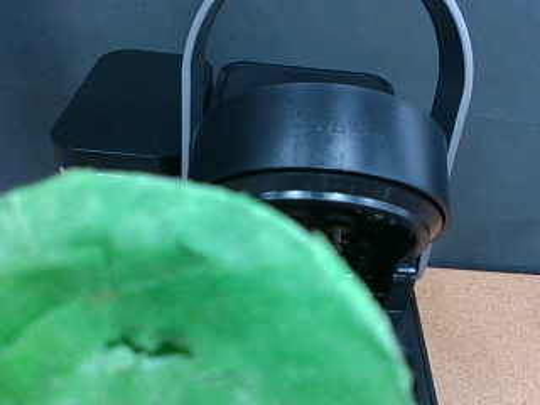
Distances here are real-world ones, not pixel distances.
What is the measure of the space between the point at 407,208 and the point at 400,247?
0.05 metres

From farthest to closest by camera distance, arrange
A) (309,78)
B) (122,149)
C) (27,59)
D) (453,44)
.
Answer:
(27,59) → (309,78) → (122,149) → (453,44)

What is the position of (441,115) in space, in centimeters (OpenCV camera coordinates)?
(7.3, -3.9, 23.4)

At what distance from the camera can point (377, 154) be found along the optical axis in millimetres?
173

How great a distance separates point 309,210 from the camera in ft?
0.67

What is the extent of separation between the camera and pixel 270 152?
0.17m

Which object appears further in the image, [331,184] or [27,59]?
[27,59]

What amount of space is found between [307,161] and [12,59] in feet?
1.48

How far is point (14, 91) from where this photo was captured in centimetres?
52.5

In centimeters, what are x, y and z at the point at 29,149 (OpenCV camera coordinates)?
(-26.9, -5.7, 56.2)

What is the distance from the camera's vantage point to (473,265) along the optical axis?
67.7 centimetres

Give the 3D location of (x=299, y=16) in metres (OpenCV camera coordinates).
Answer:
(0.019, -0.172, 0.480)

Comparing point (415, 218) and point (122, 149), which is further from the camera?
point (122, 149)

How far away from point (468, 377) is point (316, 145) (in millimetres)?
460

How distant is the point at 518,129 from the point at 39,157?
1.716ft

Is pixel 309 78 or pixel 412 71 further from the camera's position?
pixel 412 71

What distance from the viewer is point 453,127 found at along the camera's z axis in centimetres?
22.3

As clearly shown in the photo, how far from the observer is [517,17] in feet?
1.63

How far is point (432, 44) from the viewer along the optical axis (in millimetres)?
515

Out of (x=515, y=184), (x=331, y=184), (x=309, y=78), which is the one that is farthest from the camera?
(x=515, y=184)

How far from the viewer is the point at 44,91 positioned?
526 mm

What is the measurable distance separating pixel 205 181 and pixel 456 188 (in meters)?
0.48

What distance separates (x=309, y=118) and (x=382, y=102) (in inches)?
1.08
